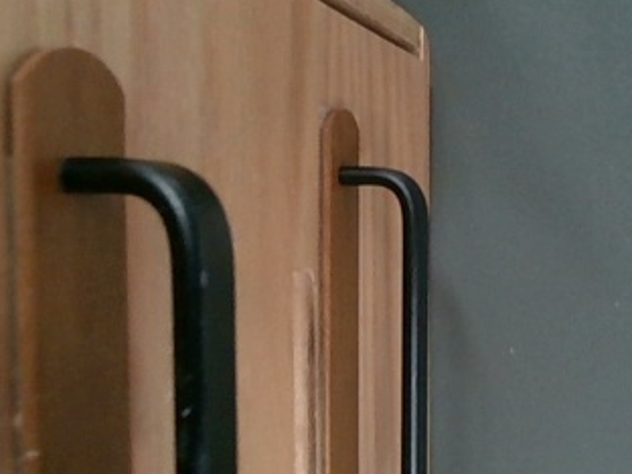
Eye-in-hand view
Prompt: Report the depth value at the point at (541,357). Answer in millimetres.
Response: ~399 mm

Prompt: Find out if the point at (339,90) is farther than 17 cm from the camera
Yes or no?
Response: Yes

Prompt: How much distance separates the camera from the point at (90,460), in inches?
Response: ~6.6 in

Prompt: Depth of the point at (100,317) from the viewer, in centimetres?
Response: ~17.0 cm

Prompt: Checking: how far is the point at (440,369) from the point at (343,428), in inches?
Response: ~5.4 in

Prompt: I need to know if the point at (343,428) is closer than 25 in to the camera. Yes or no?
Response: Yes

